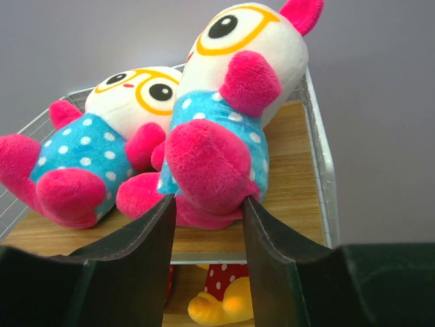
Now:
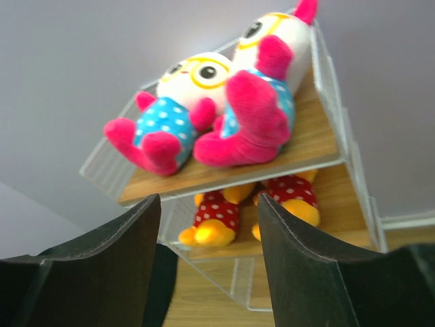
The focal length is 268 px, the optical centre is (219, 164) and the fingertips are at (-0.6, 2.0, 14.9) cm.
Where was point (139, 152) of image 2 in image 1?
[35, 194]
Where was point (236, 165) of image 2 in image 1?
[177, 226]
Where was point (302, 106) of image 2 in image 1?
[276, 161]
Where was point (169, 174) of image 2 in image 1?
[82, 229]
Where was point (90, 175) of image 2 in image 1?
out of view
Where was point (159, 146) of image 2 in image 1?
[67, 194]
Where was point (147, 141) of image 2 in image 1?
[46, 184]
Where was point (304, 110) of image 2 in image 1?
[279, 168]
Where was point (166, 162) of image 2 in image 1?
[77, 215]
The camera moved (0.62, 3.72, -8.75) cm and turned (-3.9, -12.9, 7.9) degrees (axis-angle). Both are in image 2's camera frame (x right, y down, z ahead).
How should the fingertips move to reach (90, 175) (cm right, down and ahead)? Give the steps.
Match in image 1: out of view, so can't triangulate
Estimated depth ≈ 35.2 cm
Right of the camera ≈ -17.1 cm
Down from the camera ≈ 1.4 cm
Offset = (right, down, depth) - fingertips = (-17.1, 1.4, 35.2) - (-0.6, 2.0, 14.9) = (-16.5, -0.6, 20.3) cm
If I closed now, would that point be between the fingertips? no
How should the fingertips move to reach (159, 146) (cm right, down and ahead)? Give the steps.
Match in image 1: (67, 194)
Lens distortion: small
With the camera's turn undone = (67, 194) rotated by (3.9, 12.9, -7.9) degrees = (143, 188)
Shift in y = 188 - 146 = 42 px
Pixels from centre = 188 - 164 = 24 px
Depth = (focal length * move down - pixels from centre * move ahead) / shift = (268 * 3.72 - 24 * (-8.75)) / 42 = (996.96 - (-210)) / 42 = 1206.96 / 42 = 28.7 cm
Right of the camera = (x - centre x) * depth / focal length = (159 - 219) * 28.7 / 268 = -6.4 cm
Down from the camera = (y - centre y) * depth / focal length = (146 - 164) * 28.7 / 268 = -1.9 cm
Offset = (right, down, depth) - fingertips = (-6.4, -1.9, 28.7) - (-0.6, 2.0, 14.9) = (-5.8, -3.9, 13.8) cm
If I closed now, would that point be between the fingertips? no
